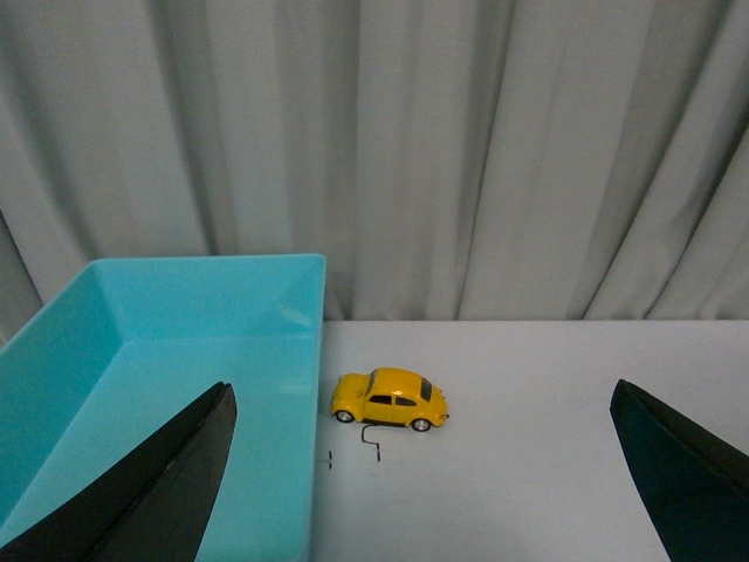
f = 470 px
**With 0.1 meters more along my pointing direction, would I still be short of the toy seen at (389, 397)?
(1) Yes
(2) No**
1

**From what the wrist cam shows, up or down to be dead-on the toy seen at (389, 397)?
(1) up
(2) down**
2

